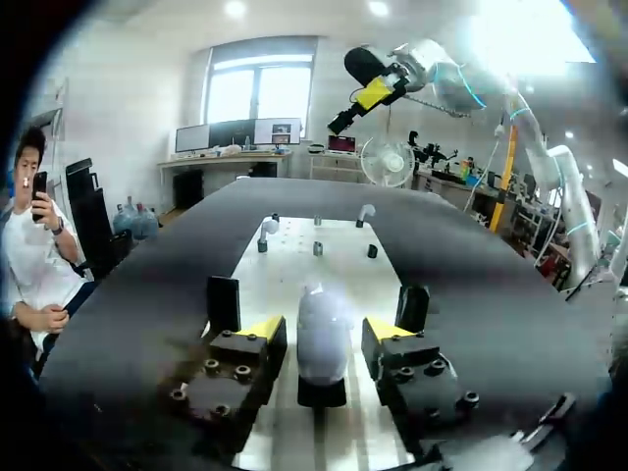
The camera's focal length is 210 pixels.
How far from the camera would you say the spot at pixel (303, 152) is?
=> about 8.1 feet
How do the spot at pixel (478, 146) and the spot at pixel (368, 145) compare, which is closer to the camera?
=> the spot at pixel (368, 145)
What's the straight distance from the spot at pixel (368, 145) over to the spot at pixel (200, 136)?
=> about 7.5 feet
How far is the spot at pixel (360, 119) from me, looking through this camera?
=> about 7.8 feet
